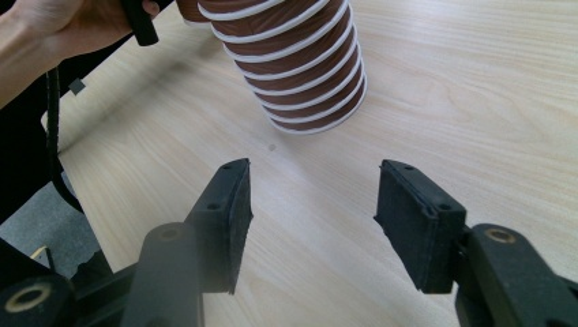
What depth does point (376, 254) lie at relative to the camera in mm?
164

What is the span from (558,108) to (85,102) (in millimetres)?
508

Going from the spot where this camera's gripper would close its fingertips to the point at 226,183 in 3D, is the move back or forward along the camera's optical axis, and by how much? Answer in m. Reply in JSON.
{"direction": "back", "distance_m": 0.026}

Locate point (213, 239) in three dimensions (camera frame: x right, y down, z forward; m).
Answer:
(-0.018, 0.019, 0.073)

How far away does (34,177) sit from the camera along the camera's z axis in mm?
1280

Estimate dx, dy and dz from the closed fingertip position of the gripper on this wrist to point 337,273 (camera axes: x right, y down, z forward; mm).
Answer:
(19, 55, 53)

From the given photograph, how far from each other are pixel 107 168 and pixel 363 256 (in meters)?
0.28

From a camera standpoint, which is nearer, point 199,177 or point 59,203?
point 199,177

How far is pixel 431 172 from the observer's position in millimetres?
177

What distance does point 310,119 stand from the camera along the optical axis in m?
0.21

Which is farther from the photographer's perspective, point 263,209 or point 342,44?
point 263,209

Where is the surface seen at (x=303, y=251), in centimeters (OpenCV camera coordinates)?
(0.9, 5.4, 18.0)

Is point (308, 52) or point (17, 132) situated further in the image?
point (17, 132)

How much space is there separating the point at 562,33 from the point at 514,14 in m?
0.04

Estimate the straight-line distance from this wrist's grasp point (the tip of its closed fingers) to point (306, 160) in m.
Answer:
0.10

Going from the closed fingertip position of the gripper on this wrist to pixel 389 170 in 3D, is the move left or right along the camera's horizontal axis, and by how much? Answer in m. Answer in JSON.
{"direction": "right", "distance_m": 0.023}

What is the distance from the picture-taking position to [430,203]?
0.244ft

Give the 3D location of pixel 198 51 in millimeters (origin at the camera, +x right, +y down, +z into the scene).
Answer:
(-113, -141, 372)

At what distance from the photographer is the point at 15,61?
0.873 feet

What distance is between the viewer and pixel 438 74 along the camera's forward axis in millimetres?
215

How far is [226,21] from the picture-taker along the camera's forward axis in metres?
0.16

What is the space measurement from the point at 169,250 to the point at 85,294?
0.02 m

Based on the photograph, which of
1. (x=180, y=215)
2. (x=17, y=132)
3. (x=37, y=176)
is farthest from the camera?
(x=37, y=176)

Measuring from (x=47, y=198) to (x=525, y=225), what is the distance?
197.5cm

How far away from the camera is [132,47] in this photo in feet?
1.50

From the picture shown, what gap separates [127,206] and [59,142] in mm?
203

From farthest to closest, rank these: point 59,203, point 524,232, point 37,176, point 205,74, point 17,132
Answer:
point 59,203 → point 37,176 → point 17,132 → point 205,74 → point 524,232
